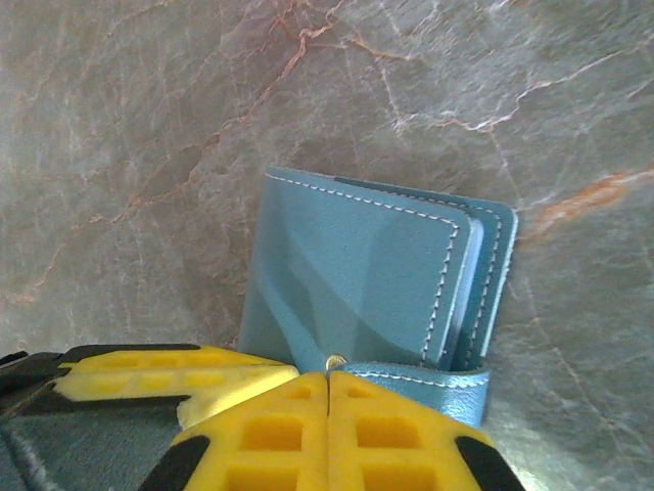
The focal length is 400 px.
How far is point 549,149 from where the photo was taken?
0.328ft

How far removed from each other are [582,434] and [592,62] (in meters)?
0.090

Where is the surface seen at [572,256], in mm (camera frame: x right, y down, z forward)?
(59, 3, 97)

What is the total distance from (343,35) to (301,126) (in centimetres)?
3.3

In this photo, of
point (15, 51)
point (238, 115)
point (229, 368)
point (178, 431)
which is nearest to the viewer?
point (178, 431)

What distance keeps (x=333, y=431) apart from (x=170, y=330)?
0.147 meters

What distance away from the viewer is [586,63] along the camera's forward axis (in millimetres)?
96

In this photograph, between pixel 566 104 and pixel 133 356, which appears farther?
pixel 133 356

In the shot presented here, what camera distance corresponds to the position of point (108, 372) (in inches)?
4.26

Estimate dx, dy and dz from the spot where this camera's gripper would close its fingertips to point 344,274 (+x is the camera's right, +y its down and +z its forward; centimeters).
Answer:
(0.3, -2.6, 1.8)

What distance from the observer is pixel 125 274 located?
0.213 m

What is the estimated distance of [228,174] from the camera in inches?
6.58

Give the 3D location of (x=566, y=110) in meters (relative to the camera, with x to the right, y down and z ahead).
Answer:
(0.058, -0.032, 0.098)

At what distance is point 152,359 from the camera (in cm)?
12.2

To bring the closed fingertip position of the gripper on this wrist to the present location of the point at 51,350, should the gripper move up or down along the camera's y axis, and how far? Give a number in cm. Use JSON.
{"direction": "down", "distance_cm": 3.7}

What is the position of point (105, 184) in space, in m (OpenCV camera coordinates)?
(-0.128, -0.033, 0.225)

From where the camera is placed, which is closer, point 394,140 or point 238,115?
point 394,140

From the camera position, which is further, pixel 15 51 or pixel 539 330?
pixel 15 51

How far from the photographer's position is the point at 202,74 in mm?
177

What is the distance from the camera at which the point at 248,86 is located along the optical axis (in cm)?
16.1

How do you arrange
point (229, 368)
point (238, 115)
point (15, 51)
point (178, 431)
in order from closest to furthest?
point (178, 431), point (229, 368), point (238, 115), point (15, 51)

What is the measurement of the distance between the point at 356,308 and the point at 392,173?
1.74 inches

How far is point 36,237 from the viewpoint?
280mm

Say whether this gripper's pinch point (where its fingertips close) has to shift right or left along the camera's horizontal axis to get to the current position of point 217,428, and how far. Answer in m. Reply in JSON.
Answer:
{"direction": "left", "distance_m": 0.020}

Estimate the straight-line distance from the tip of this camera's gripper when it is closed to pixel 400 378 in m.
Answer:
0.017

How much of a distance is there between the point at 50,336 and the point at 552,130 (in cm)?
31.0
